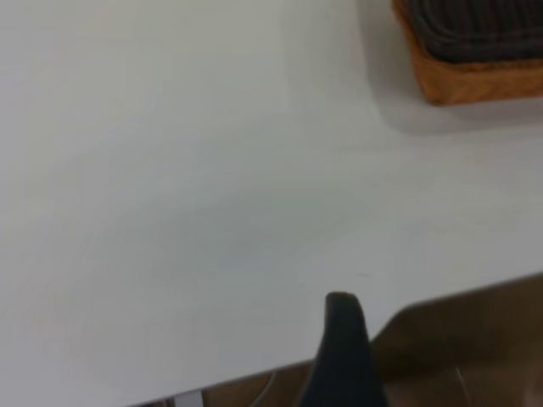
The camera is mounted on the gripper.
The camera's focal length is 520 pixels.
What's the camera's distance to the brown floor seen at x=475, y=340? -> 126.1 cm
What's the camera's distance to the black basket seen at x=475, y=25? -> 45.7 cm
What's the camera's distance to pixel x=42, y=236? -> 50.0 cm
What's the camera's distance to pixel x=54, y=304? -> 47.5 cm
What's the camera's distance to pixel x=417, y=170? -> 52.1 cm
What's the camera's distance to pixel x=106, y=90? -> 56.4 cm
